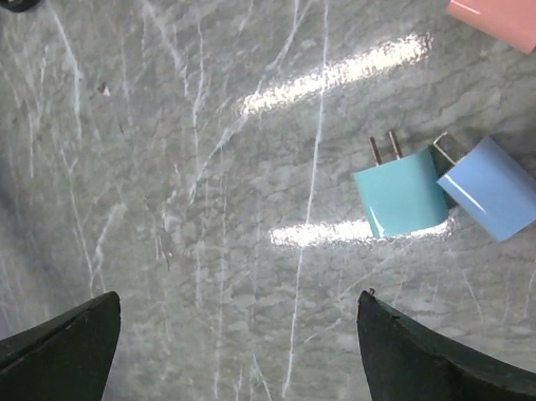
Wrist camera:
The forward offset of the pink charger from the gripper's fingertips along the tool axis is eleven centimetres.
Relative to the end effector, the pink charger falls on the right.
